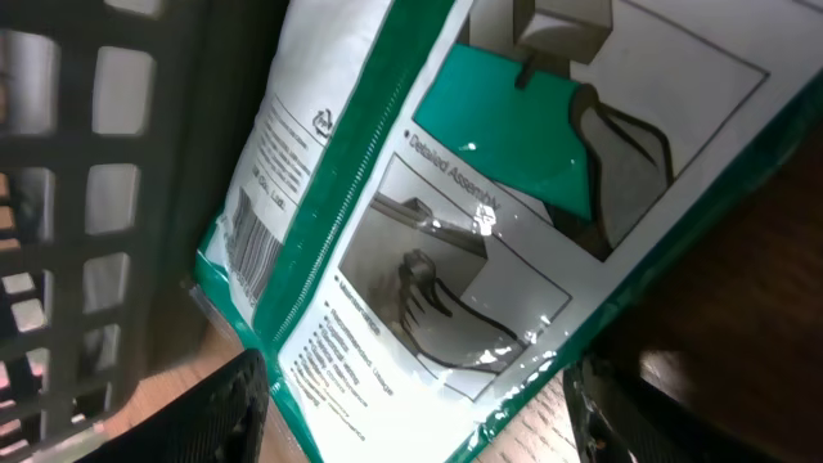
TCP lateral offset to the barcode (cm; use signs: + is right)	-5.1
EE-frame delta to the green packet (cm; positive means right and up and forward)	(2.1, 5.0, 1.6)
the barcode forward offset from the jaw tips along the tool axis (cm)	5.3
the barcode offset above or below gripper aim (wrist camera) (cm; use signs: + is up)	0.8
